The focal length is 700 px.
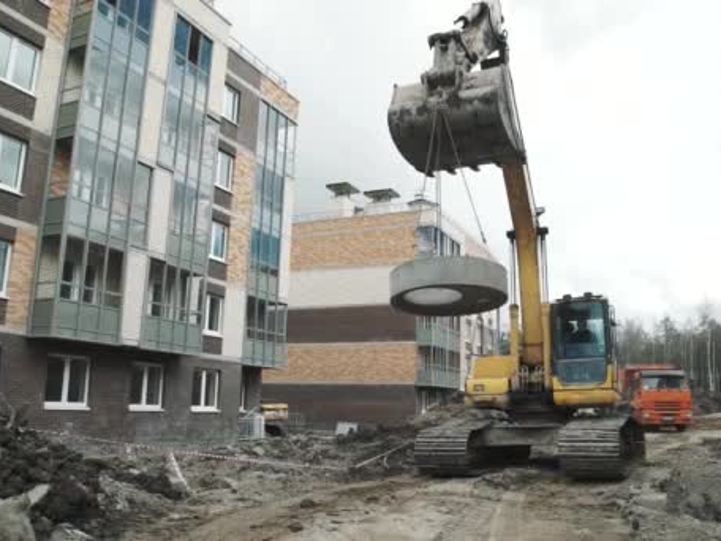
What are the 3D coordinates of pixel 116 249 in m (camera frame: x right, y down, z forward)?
(-7.09, -0.62, 20.73)

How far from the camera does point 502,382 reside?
14494 mm

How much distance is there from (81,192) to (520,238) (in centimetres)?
1245

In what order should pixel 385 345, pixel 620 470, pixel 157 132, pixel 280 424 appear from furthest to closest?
pixel 385 345, pixel 280 424, pixel 157 132, pixel 620 470

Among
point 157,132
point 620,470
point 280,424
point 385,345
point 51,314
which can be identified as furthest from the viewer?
point 385,345

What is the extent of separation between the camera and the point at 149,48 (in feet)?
74.3

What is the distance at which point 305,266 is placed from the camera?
4803 centimetres

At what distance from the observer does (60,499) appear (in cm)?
881

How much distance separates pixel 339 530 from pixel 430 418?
24449 millimetres

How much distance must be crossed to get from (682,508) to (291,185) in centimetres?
2503

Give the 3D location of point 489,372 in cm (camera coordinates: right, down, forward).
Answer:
(275, 217, 1488)

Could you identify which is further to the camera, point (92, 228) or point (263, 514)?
point (92, 228)

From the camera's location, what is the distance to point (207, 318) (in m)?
26.9

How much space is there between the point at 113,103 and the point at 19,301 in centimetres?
645

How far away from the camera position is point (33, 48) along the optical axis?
19.7 meters

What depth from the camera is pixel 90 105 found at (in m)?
20.3

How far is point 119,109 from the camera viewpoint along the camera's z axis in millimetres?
21327

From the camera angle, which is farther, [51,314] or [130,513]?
[51,314]

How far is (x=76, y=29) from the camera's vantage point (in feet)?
67.5

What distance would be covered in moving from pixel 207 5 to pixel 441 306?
63.0 feet

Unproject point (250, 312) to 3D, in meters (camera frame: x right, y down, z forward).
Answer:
(-4.64, 1.77, 29.96)

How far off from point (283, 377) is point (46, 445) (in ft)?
118

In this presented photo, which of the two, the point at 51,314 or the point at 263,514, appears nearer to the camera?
the point at 263,514
